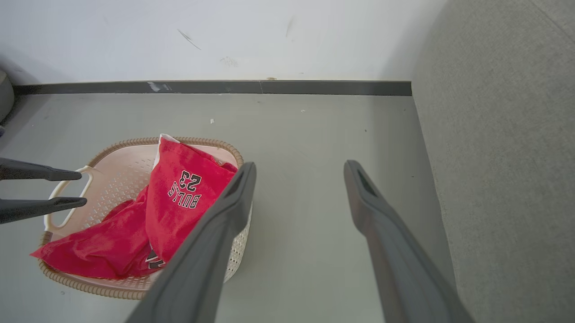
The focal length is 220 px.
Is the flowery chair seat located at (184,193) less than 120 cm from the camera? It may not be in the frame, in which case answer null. null
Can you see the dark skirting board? Yes.
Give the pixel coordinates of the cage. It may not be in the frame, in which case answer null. null
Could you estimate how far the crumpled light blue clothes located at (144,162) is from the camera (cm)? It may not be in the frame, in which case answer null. null
